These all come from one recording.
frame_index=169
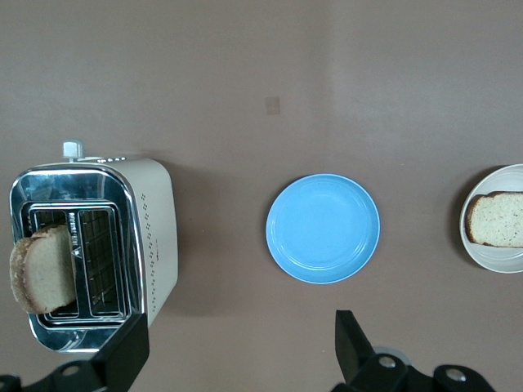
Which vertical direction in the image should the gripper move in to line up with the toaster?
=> Up.
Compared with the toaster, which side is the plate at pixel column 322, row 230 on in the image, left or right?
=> Right.
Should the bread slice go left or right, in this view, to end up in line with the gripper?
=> Right.
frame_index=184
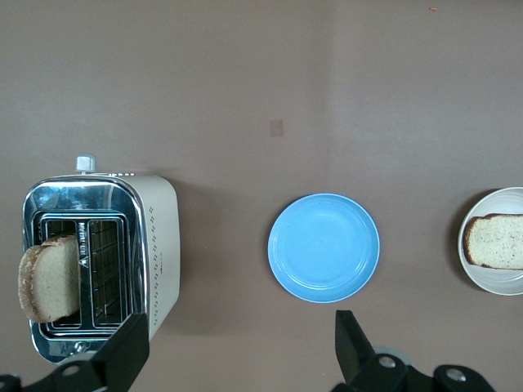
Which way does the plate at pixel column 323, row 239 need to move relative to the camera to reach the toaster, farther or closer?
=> Closer.
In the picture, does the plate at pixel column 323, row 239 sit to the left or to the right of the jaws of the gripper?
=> Right.
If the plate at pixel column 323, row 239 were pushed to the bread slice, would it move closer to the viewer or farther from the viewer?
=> Closer.
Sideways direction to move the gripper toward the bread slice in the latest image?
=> Left.
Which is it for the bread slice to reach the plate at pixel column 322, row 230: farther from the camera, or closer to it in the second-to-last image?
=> Farther.
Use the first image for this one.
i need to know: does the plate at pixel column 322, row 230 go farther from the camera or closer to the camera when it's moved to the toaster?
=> Closer.
